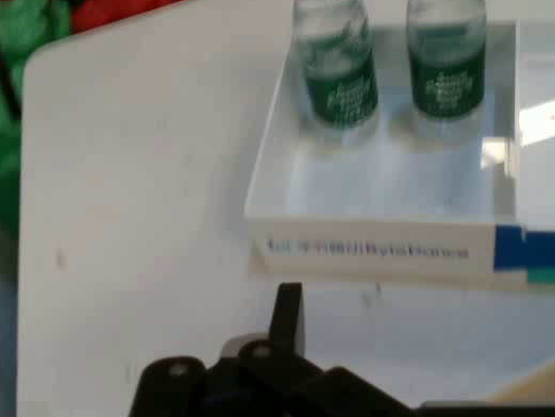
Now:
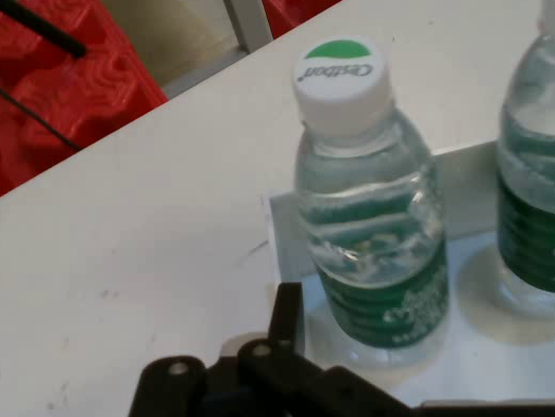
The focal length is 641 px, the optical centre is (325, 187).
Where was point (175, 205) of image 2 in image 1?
[254, 37]
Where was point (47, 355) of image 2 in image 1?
[161, 100]
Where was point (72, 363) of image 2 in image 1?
[174, 106]
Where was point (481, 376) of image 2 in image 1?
[386, 158]
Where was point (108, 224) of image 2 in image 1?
[212, 39]
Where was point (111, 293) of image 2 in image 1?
[203, 76]
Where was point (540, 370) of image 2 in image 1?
[419, 162]
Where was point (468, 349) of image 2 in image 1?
[386, 144]
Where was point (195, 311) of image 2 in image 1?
[246, 95]
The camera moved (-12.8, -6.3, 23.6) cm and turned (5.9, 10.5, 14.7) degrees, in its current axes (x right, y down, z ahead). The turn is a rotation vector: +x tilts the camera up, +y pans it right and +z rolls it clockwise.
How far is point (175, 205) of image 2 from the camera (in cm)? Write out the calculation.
Match in image 1: (254, 37)
Lens distortion: small
Corrected for the turn = (254, 37) rotated by (-5.9, -10.5, -14.7) degrees = (106, 138)
Parallax in x = 106 - 175 = -69 px
Pixels from centre = 106 - 325 = -219 px
Depth = (focal length × move right - pixels from centre × move ahead) / parallax = (641 × (-12.8) - (-219) × 23.6) / (-69) = (-8204.8 - (-5168.4)) / (-69) = -3036.4 / (-69) = 44.0 cm
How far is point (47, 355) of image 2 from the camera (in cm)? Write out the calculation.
Match in image 1: (161, 100)
Lens distortion: small
Corrected for the turn = (161, 100) rotated by (-5.9, -10.5, -14.7) degrees = (21, 225)
Parallax in y = 225 - 355 = -130 px
Pixels from centre = 225 - 187 = 38 px
Depth = (focal length × move down - pixels from centre × move ahead) / parallax = (641 × (-6.3) - 38 × 23.6) / (-130) = (-4038.3 - 896.8) / (-130) = -4935.1 / (-130) = 38.0 cm
